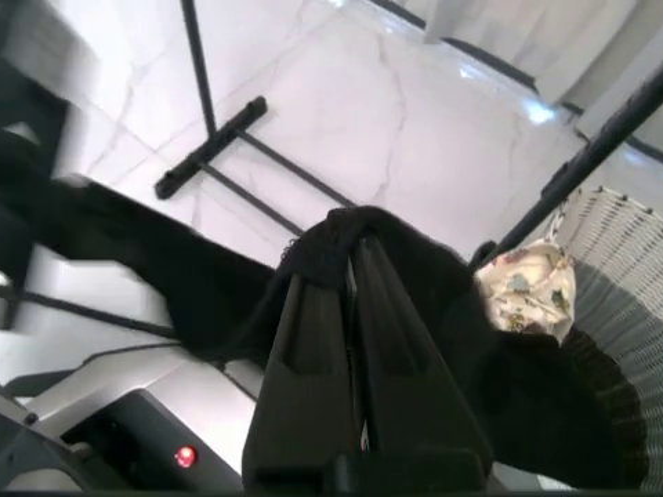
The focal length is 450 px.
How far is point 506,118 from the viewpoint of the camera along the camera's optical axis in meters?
1.345

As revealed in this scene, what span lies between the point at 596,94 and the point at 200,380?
1257mm

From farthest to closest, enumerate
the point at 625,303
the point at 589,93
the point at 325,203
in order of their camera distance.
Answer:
the point at 589,93 → the point at 325,203 → the point at 625,303

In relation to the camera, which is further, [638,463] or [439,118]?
[439,118]

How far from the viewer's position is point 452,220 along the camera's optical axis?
1.161 meters

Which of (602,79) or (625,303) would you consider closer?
(625,303)

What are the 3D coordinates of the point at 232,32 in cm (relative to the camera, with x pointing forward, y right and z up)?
(137.9, -31.1, 67.8)

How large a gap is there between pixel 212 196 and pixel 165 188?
115 mm

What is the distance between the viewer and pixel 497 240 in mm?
1148

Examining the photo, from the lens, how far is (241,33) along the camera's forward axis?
138.0 centimetres

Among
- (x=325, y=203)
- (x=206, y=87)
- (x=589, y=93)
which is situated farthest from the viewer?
(x=589, y=93)

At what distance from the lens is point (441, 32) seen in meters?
1.416

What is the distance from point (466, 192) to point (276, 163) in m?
0.504

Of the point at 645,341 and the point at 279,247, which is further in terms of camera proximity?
the point at 279,247

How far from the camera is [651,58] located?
42.72 inches

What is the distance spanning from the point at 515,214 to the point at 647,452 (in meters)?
0.595

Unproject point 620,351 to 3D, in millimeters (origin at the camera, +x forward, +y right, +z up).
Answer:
(822, 510, -182)

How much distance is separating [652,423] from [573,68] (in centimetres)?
91.1

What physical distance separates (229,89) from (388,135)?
0.474 meters

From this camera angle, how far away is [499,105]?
1.365m

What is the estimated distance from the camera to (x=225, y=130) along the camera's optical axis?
115.9 cm

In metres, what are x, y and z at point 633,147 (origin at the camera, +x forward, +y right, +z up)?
(1.321, 0.853, 0.288)

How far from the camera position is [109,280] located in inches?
38.16
